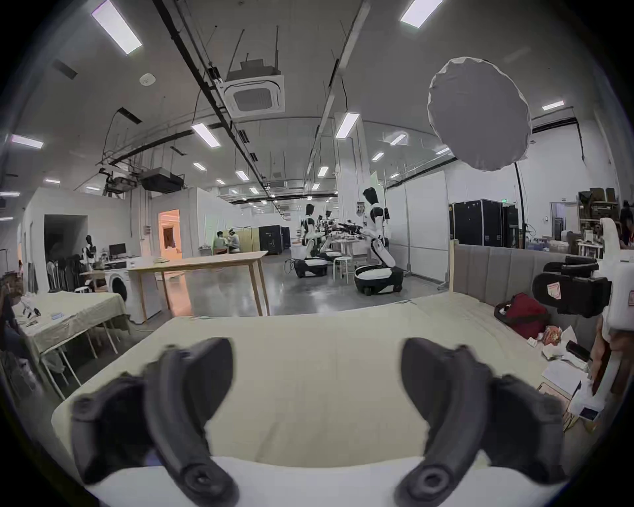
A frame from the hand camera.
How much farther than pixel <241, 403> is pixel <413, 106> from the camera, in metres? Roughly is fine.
4.0
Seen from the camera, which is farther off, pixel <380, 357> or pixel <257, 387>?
pixel <380, 357>
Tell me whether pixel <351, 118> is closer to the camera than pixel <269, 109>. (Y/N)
N
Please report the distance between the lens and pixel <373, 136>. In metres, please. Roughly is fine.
6.5
